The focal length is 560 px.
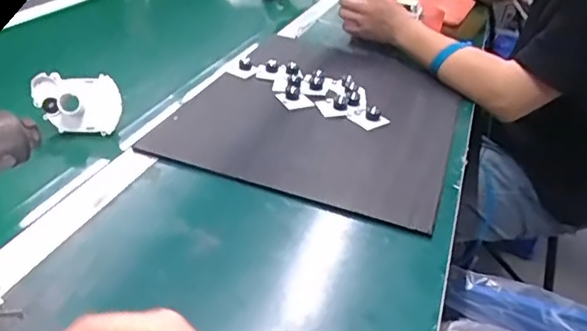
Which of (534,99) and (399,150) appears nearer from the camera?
(399,150)

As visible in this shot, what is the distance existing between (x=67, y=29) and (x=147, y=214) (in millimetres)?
1338

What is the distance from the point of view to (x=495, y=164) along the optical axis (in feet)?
3.321

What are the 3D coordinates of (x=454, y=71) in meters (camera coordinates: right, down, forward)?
(0.268, -0.157, 0.935)

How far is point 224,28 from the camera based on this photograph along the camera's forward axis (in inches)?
72.19

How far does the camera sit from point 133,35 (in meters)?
1.783

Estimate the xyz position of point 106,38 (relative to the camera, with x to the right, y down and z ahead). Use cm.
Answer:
(-59.0, -40.1, 177.3)

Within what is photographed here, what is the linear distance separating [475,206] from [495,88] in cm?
22.6

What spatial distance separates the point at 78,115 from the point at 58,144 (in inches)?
1.94

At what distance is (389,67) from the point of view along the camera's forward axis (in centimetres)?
96.0

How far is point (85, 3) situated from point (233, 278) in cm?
136.7

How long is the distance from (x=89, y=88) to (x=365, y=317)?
0.421 m

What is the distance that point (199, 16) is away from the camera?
1.765m

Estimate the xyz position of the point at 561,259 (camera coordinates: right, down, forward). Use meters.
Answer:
(0.698, 0.245, 1.455)

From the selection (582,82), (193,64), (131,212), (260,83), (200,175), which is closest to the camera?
(131,212)

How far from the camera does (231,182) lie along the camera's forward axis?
62.5 cm

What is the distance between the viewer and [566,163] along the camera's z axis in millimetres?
1003

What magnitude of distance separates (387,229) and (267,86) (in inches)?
13.01

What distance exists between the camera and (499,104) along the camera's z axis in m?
0.912

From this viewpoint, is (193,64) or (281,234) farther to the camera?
(193,64)

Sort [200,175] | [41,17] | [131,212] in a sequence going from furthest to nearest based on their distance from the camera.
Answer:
[41,17], [200,175], [131,212]

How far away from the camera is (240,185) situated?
2.036 feet

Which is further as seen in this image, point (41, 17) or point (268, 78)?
point (41, 17)
